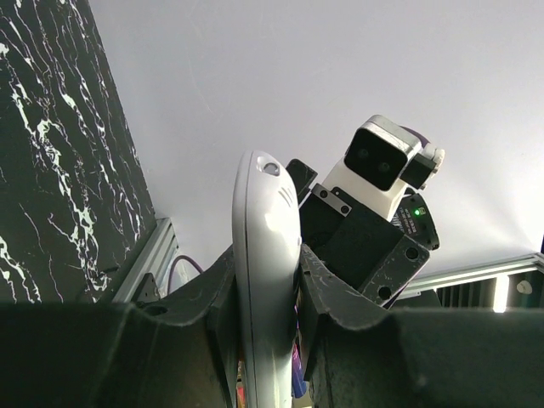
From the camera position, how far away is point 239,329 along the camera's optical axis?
96mm

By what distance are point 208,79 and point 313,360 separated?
2.191 feet

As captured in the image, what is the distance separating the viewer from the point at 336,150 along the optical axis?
2.400ft

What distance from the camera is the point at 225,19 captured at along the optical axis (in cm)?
61.7

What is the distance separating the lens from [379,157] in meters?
0.234

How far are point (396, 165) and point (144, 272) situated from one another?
0.473 m

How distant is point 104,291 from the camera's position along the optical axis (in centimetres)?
42.6

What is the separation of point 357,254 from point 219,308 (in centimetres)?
18.0

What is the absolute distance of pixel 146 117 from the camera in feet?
2.191

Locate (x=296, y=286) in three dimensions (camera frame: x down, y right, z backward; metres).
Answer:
(0.025, 0.007, -0.105)

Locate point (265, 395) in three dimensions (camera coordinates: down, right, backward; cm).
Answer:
(6.5, -0.3, -11.3)

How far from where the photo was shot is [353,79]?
67.6 cm

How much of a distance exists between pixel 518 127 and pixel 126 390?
92.9cm

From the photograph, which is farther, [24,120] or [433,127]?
[433,127]

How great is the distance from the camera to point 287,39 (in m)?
0.639

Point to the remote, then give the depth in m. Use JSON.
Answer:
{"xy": [265, 246], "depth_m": 0.095}

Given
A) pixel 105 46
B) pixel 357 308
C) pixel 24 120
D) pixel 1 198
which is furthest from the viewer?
pixel 105 46

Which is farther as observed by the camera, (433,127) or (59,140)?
(433,127)
